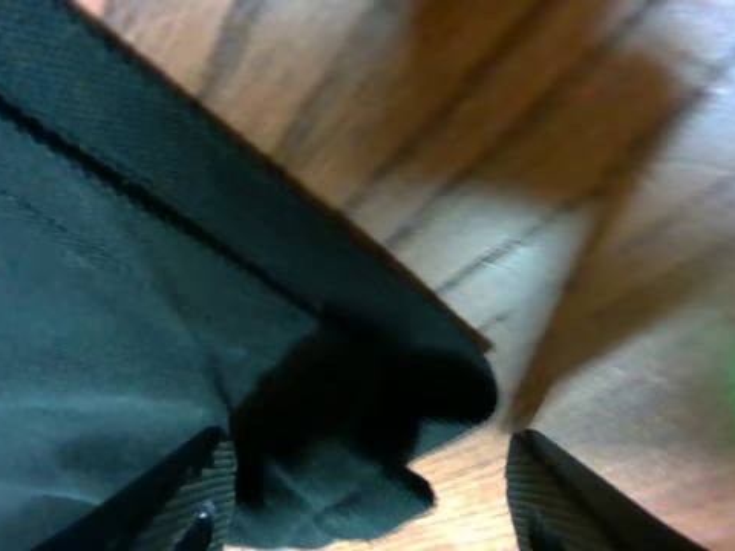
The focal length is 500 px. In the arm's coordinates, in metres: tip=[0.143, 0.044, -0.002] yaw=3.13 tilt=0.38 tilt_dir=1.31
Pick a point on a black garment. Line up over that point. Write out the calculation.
Black garment: at (120, 270)
Where the gripper would land: (369, 444)
Gap right in the image ≈ -0.039 m
Gap up in the image ≈ 0.038 m
Image right, in the arm's axes = (cos(yaw), sin(yaw)) = (cos(3.13), sin(3.13)) = (-1.000, 0.012)
Image up, in the arm's axes = (-sin(yaw), cos(yaw)) = (-0.012, -1.000)
Move = gap right · image right + gap up · image up = -0.039 · (-1.000, 0.012) + 0.038 · (-0.012, -1.000) = (0.039, -0.038) m
New position = tip + move = (0.143, 0.044) + (0.039, -0.038) = (0.182, 0.006) m
Length of the move = √(0.039² + (-0.038)²) = 0.054 m
Lined up to begin with (within 0.02 m)? 0.054 ≥ 0.02, so no
